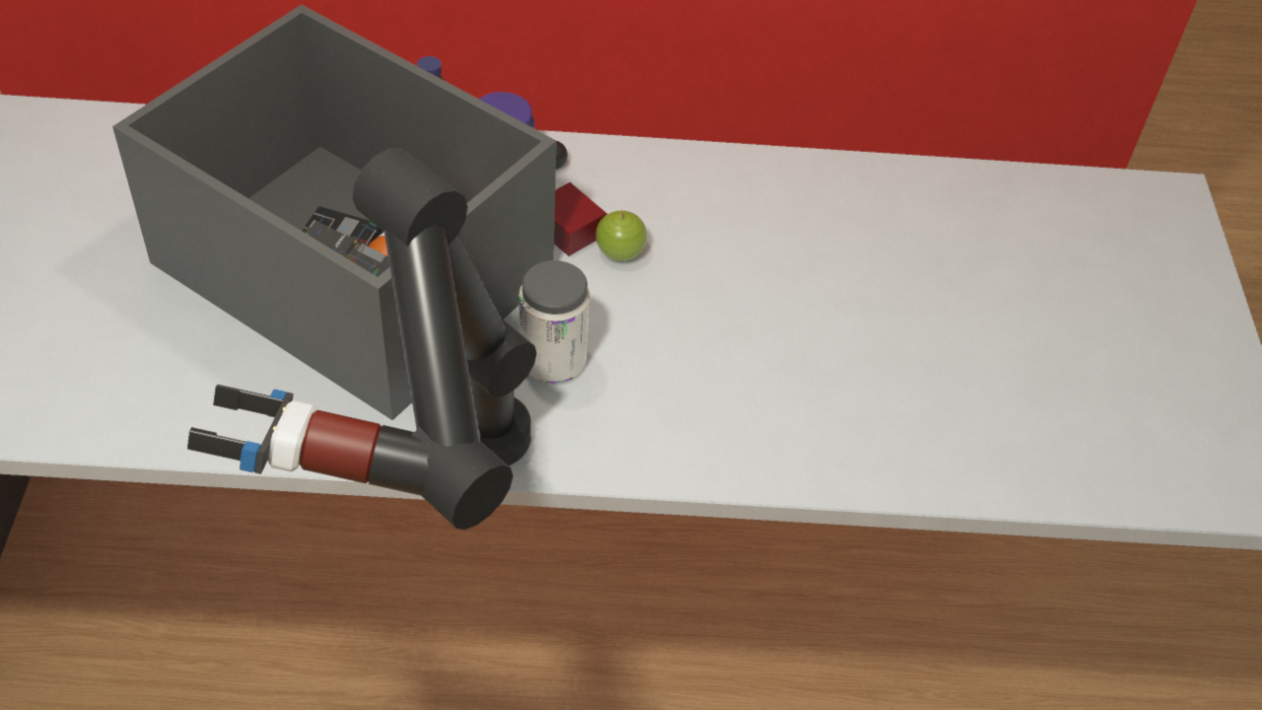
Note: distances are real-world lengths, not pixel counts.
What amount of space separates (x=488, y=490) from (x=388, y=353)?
1.228 ft

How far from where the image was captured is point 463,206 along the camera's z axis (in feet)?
4.22

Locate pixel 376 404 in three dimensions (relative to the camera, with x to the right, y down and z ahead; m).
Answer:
(-0.292, 0.057, 1.661)

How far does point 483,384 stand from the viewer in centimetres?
150.3

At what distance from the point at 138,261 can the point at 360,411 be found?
14.76 inches

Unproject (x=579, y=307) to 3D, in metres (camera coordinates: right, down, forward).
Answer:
(-0.058, -0.054, 1.631)

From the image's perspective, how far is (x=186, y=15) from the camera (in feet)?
7.21

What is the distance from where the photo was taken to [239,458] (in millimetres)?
1219

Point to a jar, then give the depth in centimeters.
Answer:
(555,319), 162.1 centimeters

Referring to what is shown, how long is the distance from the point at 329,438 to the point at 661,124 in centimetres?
121.8

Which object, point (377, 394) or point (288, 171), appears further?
point (288, 171)

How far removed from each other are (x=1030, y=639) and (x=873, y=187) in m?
0.89

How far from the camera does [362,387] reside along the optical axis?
1.65m

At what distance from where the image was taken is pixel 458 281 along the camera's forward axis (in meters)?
1.37

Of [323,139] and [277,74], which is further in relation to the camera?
[323,139]

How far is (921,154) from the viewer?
2.36m

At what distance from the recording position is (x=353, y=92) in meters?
1.83

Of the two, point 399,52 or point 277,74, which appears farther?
point 399,52
